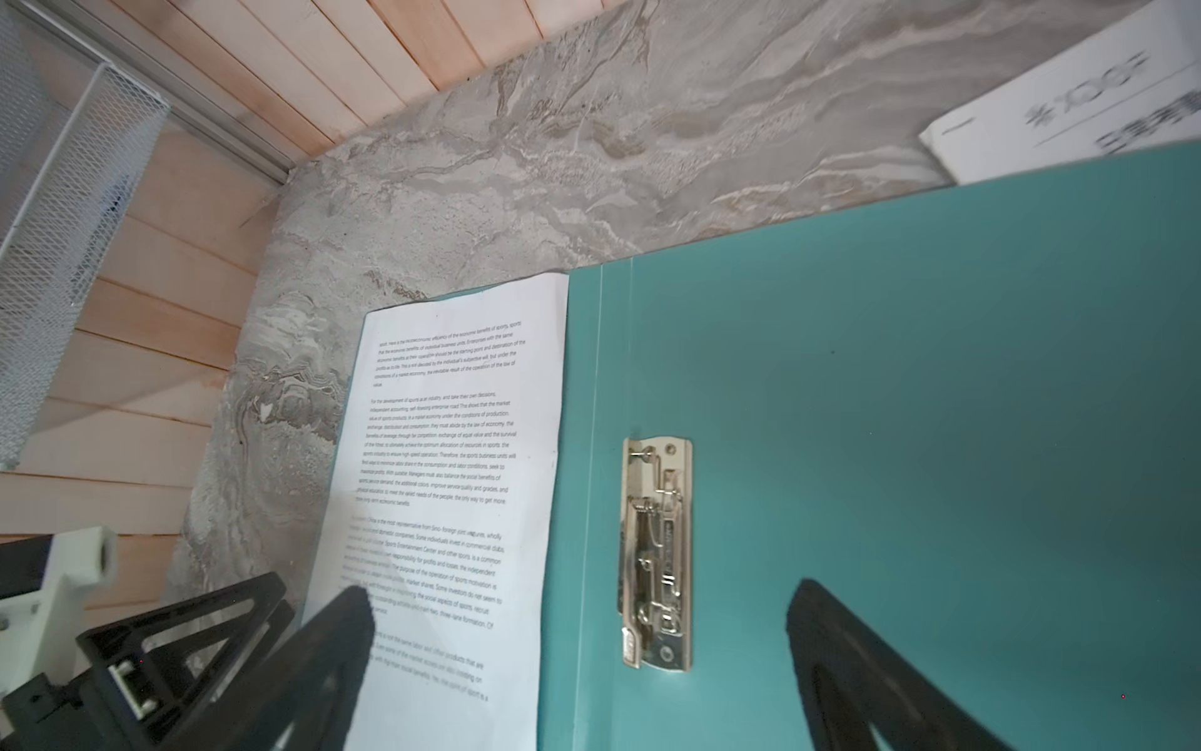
Along the camera's left-right direction, which way would the silver metal clip have to move to get closer to the folder: right or left?
Right

A guess about which side of the folder the silver metal clip is on turned out incorrect. Which side was guessed, right or left?
Right

